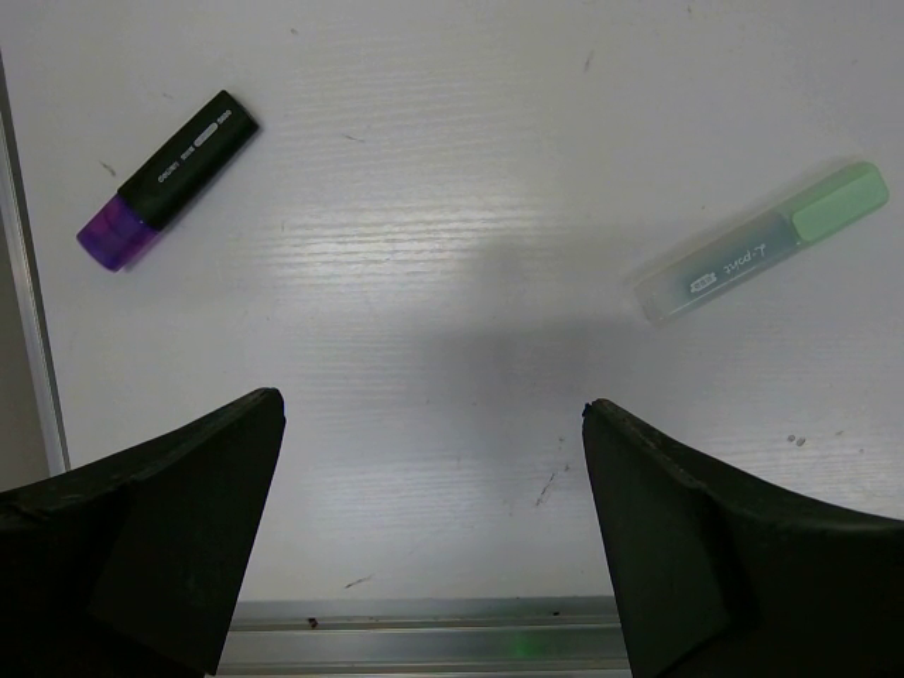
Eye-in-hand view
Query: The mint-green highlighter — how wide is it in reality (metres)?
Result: 0.023 meters
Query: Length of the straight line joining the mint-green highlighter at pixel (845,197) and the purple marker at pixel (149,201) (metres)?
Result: 0.324 meters
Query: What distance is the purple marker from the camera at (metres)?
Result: 0.266 meters
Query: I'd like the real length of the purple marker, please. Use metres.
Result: 0.104 meters
